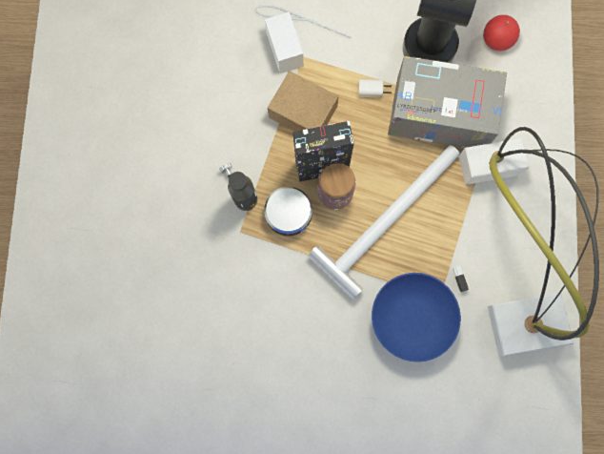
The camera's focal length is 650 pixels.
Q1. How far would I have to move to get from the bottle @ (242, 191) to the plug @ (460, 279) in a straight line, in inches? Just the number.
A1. 16.2

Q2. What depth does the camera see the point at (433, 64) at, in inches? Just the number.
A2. 44.8

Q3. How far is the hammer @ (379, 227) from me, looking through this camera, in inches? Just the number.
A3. 45.4

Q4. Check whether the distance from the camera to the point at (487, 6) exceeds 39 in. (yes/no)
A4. yes

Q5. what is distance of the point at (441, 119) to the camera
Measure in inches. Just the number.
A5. 44.0

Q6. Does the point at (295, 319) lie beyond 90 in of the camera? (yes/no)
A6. no

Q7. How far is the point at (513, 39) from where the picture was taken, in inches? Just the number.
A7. 47.0

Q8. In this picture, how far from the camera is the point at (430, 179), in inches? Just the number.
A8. 46.1

